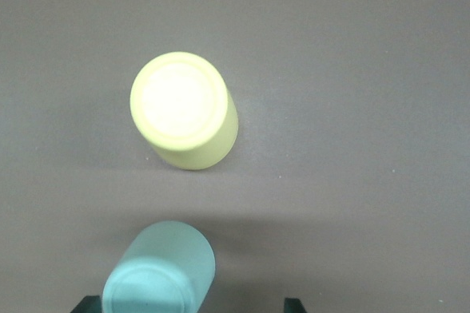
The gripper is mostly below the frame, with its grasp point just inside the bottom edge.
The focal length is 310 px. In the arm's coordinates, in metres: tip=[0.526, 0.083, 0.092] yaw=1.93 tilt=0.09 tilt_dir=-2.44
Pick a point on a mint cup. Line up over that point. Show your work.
Mint cup: pixel (159, 283)
Where the gripper would land: (199, 290)
Gap right in the picture ≈ -0.022 m
Gap up in the picture ≈ 0.008 m
Picture right, in the arm's axes = (cos(yaw), sin(yaw)) = (cos(1.93), sin(1.93)) = (-0.352, 0.936)
Picture up, in the arm's axes = (-sin(yaw), cos(yaw)) = (-0.936, -0.352)
Move = gap right × picture right + gap up × picture up = -0.022 × (-0.352, 0.936) + 0.008 × (-0.936, -0.352) = (0.000, -0.023) m
Goal = tip + move = (0.526, 0.083) + (0.000, -0.023) = (0.526, 0.060) m
Length of the move = √(0.000² + (-0.023)²) = 0.023 m
Lined up before moving (within 0.02 m)? 0.023 ≥ 0.02, so no
